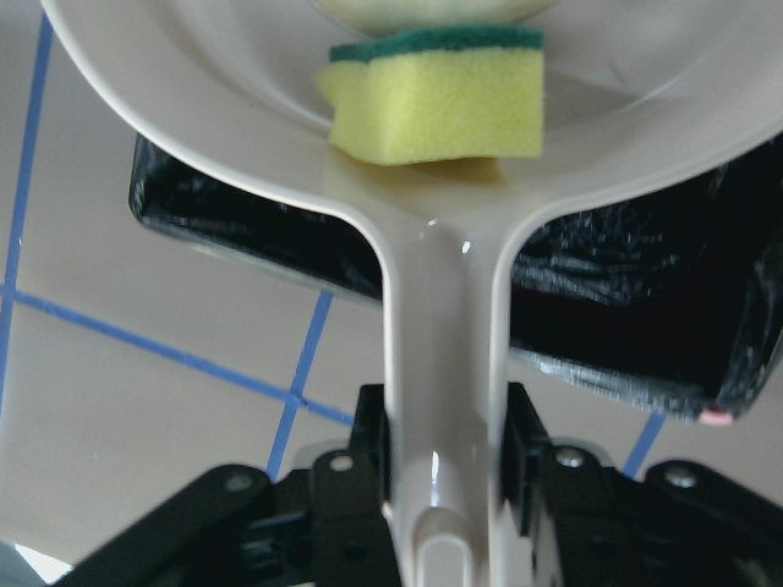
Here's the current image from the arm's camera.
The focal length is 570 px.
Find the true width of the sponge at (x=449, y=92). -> 0.039 m.
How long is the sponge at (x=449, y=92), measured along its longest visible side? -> 0.067 m.
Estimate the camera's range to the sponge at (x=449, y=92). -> 0.164 m.
